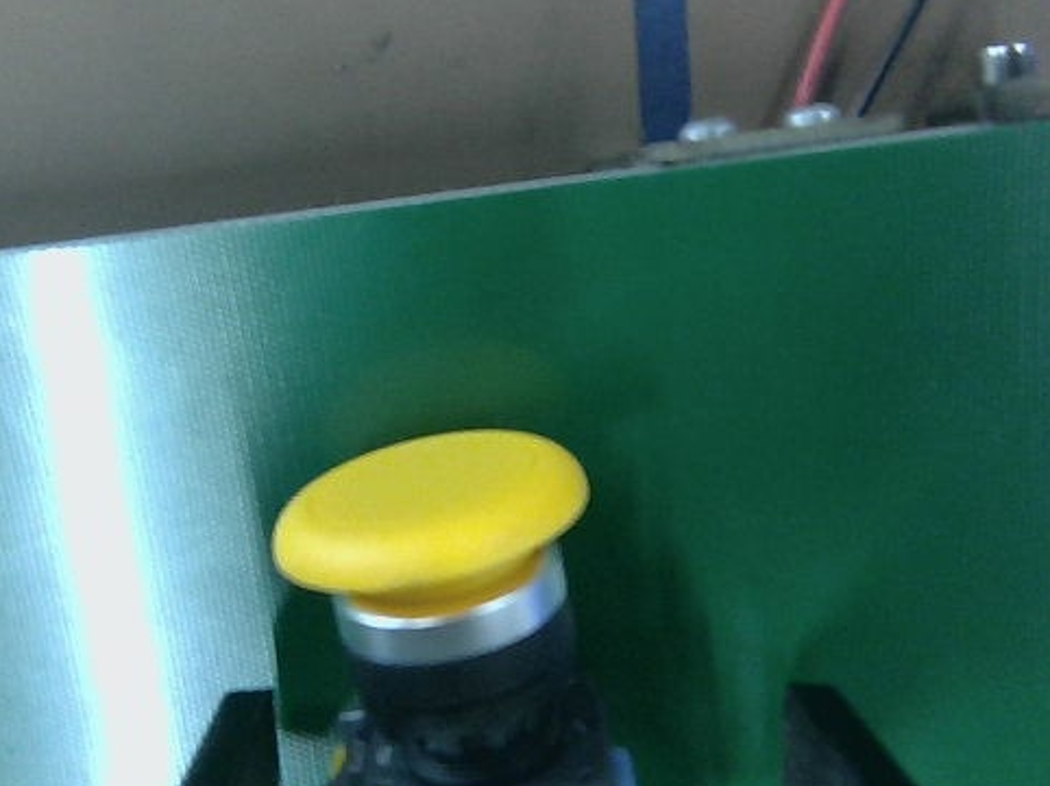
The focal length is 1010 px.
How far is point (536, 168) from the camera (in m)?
0.208
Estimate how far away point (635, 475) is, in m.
0.146
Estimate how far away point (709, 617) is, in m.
0.149
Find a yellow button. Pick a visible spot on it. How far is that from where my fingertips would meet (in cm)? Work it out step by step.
Where the fingertips would meet: pixel (525, 726), depth ≈ 16.0 cm
Yellow button: pixel (425, 525), depth ≈ 12.6 cm
Forward = object depth - fingertip depth = 12.6 - 16.0 = -3.4 cm
Right of the fingertips ≈ -1.5 cm
Down from the fingertips ≈ -3.7 cm
Distance = sqrt(forward^2 + right^2 + down^2) = sqrt((-3.4)^2 + (-1.5)^2 + (-3.7)^2) = 5.2 cm
